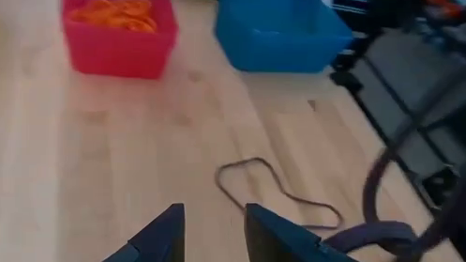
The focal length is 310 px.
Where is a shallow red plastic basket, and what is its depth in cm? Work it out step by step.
Pixel: (121, 53)
Opposite edges: (66, 38), (175, 38)
Size in pixels = 175 − 66 = 109 px
True size ≈ 11.6 cm
Distance from the camera = focal length × true size / size in pixels = 310 × 11.6 / 109 = 33.0 cm
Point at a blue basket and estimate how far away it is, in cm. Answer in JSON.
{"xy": [281, 34], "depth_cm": 39.6}
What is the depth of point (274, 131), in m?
0.381
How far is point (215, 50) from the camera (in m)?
0.452
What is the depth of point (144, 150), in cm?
31.4
